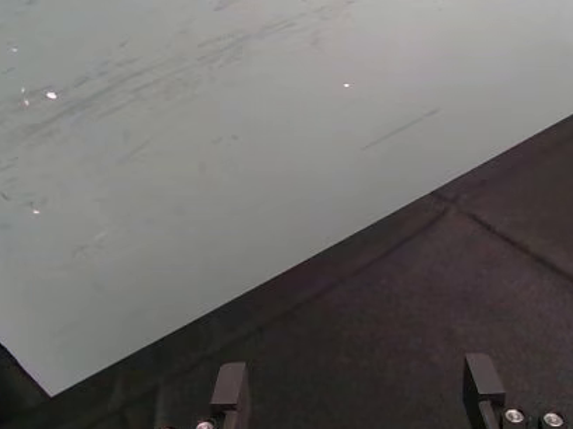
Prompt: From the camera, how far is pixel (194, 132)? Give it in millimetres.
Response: Close to 652 mm.

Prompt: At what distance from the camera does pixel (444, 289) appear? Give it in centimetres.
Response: The camera is 44.3 cm from pixel (444, 289).

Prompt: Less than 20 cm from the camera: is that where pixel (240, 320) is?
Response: no

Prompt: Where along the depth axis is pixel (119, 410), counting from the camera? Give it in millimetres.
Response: Around 511 mm.

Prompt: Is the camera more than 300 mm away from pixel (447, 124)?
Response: yes

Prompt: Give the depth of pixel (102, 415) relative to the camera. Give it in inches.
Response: It's 20.3 in away.

